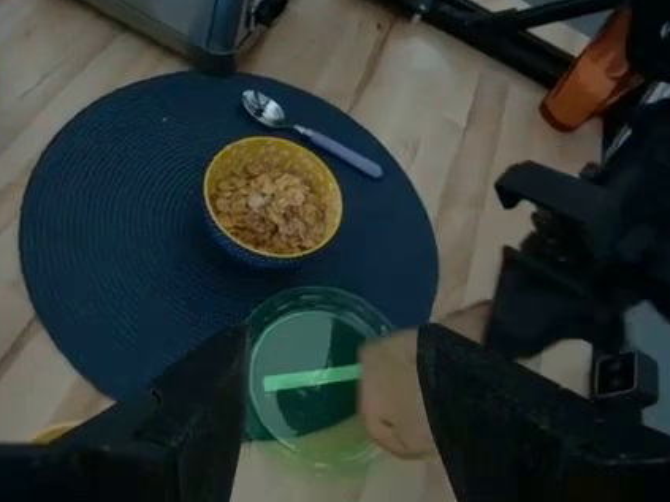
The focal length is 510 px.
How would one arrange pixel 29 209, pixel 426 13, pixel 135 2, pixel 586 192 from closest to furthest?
pixel 586 192
pixel 29 209
pixel 135 2
pixel 426 13

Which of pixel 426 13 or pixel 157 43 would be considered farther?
pixel 426 13

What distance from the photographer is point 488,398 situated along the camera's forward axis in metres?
0.077

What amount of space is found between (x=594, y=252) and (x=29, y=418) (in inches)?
14.88

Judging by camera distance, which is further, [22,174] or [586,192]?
[22,174]

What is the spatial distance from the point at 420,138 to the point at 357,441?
0.364 meters

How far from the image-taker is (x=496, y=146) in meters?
0.662

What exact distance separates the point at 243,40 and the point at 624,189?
1.322ft

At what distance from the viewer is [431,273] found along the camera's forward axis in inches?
20.64

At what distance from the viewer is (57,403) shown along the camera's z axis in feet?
1.153

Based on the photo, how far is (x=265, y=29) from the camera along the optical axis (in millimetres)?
579

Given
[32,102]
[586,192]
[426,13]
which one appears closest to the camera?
[586,192]

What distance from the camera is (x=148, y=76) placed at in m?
0.520

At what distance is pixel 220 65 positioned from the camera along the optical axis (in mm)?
540

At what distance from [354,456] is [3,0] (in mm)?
562

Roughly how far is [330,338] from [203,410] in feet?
1.267

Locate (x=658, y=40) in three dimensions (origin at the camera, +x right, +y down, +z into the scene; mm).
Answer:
(185, -121, 311)

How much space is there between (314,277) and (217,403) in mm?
400

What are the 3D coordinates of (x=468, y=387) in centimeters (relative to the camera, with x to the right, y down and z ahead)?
(2.1, 2.2, 8.3)

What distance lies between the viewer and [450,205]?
0.584 metres

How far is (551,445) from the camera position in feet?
0.208

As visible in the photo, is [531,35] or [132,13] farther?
[531,35]

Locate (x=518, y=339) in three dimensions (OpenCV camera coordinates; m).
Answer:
(0.110, 0.054, 0.319)
